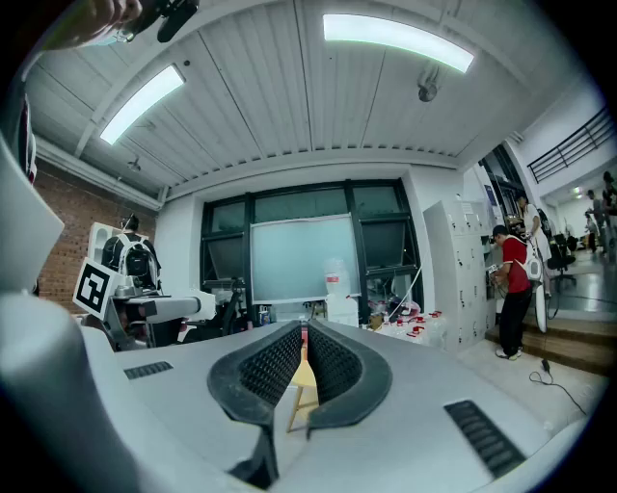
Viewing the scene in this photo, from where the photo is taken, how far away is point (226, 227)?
244.8 centimetres

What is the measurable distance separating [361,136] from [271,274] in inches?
92.09

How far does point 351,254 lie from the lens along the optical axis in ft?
6.74

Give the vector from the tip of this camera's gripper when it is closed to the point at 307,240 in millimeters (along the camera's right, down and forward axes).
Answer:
(22, -174, 2034)

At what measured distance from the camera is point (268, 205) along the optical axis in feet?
7.78

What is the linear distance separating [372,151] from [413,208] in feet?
3.43

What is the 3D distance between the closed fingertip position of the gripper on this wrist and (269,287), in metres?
2.12

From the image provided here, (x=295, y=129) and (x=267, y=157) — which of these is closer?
(x=295, y=129)

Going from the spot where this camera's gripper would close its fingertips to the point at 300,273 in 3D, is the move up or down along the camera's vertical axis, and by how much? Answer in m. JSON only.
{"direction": "down", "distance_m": 0.317}

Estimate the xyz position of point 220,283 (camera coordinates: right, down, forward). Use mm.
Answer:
(-1400, 576, 2148)

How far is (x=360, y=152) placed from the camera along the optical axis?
1.83 m

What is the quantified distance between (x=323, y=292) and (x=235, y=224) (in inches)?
73.67

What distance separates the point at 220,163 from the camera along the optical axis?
6.113 feet

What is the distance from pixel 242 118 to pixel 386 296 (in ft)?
10.64

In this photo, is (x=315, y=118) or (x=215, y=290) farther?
(x=215, y=290)

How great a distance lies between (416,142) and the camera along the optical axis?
62.38 inches

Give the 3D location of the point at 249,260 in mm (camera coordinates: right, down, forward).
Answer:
(-866, 184, 2132)

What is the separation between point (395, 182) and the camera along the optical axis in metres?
2.14

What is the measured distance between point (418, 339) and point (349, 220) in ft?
5.69

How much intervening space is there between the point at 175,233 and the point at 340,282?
276.6 centimetres

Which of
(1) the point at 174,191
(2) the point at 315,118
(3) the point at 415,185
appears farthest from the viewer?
(1) the point at 174,191

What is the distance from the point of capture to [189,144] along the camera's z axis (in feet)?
4.49

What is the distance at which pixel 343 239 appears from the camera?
2.10m

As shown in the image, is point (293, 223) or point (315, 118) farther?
point (293, 223)

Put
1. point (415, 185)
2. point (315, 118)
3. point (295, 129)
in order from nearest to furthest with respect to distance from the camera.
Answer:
1. point (315, 118)
2. point (295, 129)
3. point (415, 185)

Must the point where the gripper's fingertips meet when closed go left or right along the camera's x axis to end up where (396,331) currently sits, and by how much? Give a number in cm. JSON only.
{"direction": "right", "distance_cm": 105.1}

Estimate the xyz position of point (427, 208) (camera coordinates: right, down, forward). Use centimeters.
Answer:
(161.6, -53.3, 157.1)
